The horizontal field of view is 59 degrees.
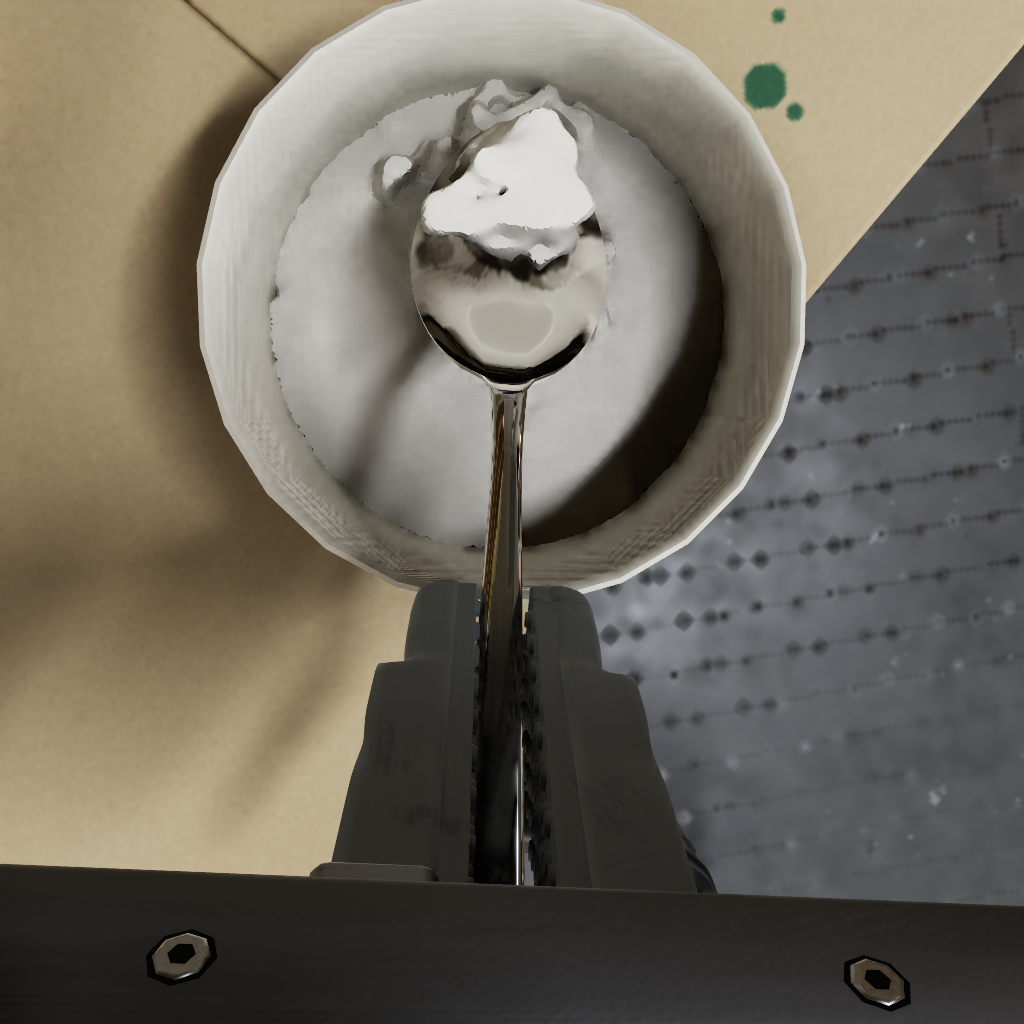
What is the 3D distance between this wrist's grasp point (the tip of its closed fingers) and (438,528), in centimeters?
6.3

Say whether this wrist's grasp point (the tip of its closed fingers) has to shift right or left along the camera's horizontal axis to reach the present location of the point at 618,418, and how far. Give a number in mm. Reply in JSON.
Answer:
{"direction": "right", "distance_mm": 28}

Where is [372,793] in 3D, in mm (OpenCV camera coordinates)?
(-16, 32, 102)

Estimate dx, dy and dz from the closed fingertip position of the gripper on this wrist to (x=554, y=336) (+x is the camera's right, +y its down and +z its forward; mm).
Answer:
(11, -57, 23)

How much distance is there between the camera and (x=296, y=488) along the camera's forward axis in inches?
7.42

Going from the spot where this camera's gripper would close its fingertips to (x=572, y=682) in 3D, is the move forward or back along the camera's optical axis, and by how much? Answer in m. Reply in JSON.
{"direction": "back", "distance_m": 0.035}

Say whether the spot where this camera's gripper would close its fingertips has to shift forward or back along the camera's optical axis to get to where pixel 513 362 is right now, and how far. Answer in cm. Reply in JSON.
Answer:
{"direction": "forward", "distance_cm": 2.0}

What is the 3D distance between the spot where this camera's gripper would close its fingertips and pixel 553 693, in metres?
0.037

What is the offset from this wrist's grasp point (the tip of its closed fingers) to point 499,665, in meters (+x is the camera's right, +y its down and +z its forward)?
(0.000, 0.005, -0.006)

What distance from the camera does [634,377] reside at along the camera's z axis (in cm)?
21.9

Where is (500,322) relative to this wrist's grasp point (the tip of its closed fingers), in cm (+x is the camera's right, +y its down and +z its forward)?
(0.0, -6.1, 2.6)

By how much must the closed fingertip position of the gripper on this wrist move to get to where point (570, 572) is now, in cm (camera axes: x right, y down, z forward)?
(1.5, -0.9, 3.1)

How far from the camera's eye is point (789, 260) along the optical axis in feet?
0.597

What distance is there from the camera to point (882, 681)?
1156 millimetres

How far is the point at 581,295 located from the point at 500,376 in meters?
0.026

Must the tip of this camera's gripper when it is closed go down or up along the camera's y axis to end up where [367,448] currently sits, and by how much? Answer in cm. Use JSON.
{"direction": "up", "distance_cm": 3.7}

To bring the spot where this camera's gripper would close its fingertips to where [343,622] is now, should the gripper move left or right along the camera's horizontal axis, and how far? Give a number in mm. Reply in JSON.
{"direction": "left", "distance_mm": 43}

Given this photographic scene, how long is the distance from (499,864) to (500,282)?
0.376 ft

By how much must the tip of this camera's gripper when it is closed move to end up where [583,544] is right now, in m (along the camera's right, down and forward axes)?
(0.019, -0.014, 0.051)
